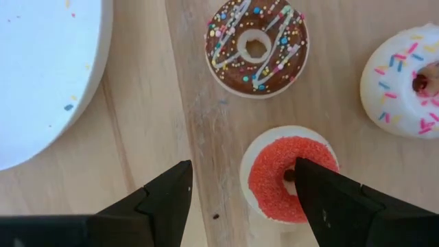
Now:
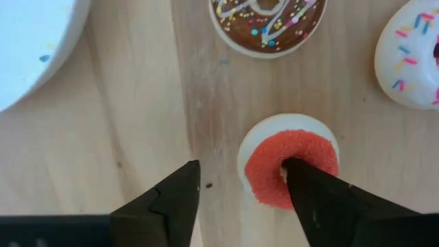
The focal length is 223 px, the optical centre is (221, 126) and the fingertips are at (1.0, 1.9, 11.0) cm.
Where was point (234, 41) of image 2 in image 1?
[229, 87]
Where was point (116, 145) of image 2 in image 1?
[129, 176]
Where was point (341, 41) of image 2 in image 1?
[329, 78]
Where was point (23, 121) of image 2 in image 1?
[51, 163]
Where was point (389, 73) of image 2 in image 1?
[374, 106]
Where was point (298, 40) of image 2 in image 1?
[286, 83]
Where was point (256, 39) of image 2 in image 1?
[248, 84]
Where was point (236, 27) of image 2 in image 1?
[229, 75]
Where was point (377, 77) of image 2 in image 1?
[365, 109]
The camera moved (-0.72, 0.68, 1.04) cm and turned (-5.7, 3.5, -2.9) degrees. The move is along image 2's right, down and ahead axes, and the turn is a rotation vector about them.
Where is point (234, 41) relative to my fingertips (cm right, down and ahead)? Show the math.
Same point in image 1: (229, 87)
Lens distortion: small
Corrected for the turn = (229, 87) rotated by (5.7, -3.5, 2.9) degrees = (218, 64)
Disparity in y = 64 − 41 = 23 px
Pixels from centre = 64 − 126 = -62 px
Depth = (focal length × move down − pixels from centre × move ahead) ÷ disparity = (223 × 0.68 − (-62) × 1.04) ÷ 23 = (151.64 − (-64.48)) ÷ 23 = 216.12 ÷ 23 = 9.4 cm
Right of the camera = (x − centre x) × depth ÷ focal length = (234 − 221) × 9.4 ÷ 223 = 0.5 cm
Down from the camera = (y − centre y) × depth ÷ focal length = (41 − 126) × 9.4 ÷ 223 = -3.6 cm
From the fingertips = (right, down, depth) − fingertips = (0.5, -3.6, 9.4) − (1.0, 1.9, 11.0) = (-0.5, -5.5, -1.6) cm
Would closing now pinch that exact spot? no
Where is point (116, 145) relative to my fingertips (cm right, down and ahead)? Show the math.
Same point in image 1: (129, 176)
Lens distortion: small
Corrected for the turn = (129, 176) rotated by (5.7, -3.5, 2.9) degrees = (112, 149)
Disparity in x = 112 − 116 = -4 px, too small to triangulate
Estimated depth ≈ 13.3 cm
Right of the camera = (x − centre x) × depth ÷ focal length = (116 − 221) × 13.3 ÷ 223 = -6.3 cm
Down from the camera = (y − centre y) × depth ÷ focal length = (145 − 126) × 13.3 ÷ 223 = 1.1 cm
From the fingertips = (right, down, depth) − fingertips = (-6.3, 1.1, 13.3) − (1.0, 1.9, 11.0) = (-7.3, -0.8, 2.3) cm
Would closing now pinch that exact spot? no
